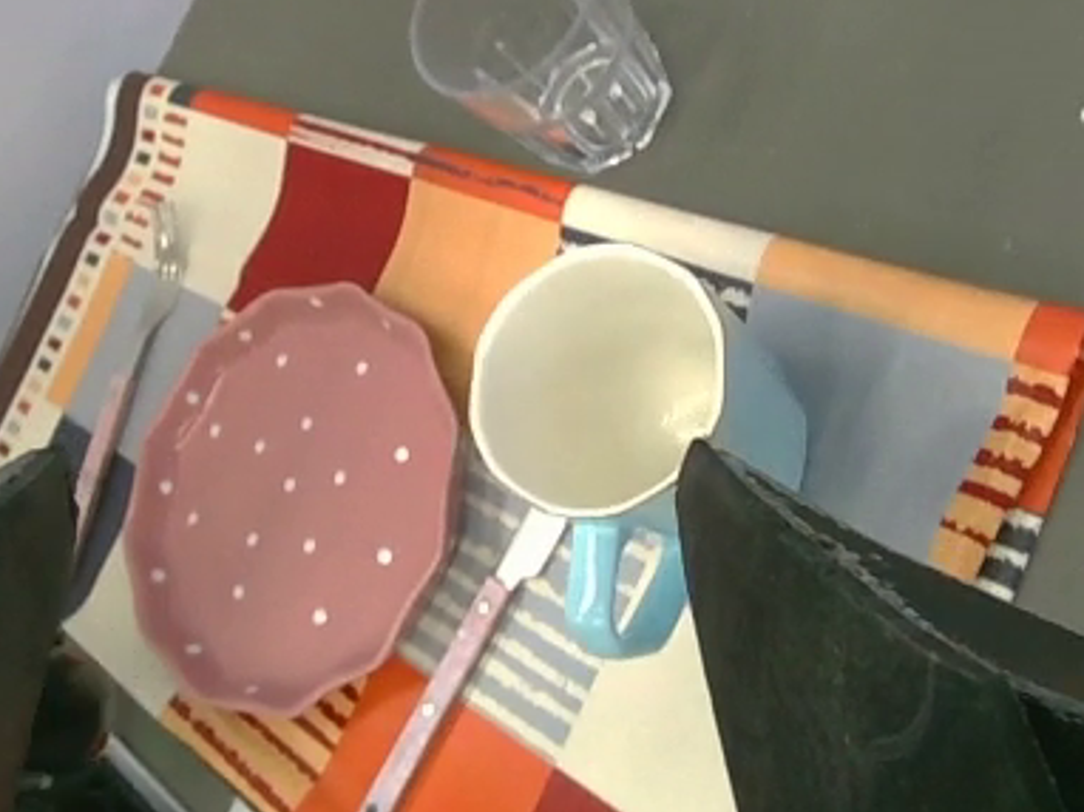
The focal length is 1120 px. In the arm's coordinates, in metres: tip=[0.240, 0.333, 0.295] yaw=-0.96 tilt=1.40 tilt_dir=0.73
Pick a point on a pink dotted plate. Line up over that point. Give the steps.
Pink dotted plate: at (296, 481)
Where the gripper would land: (878, 720)
Gap right in the image ≈ -0.234 m
Gap up in the image ≈ 0.123 m
Image right, in the arm's axes = (cos(yaw), sin(yaw)) = (cos(-0.96), sin(-0.96)) = (0.574, -0.819)
Image up, in the arm's axes = (-sin(yaw), cos(yaw)) = (0.819, 0.574)
Move = gap right × image right + gap up × image up = -0.234 × (0.574, -0.819) + 0.123 × (0.819, 0.574) = (-0.034, 0.262) m
Goal = tip + move = (0.240, 0.333) + (-0.034, 0.262) = (0.206, 0.595) m
Length of the move = √((-0.034)² + 0.262²) = 0.264 m
Lined up before moving (within 0.02 m)? 0.264 ≥ 0.02, so no
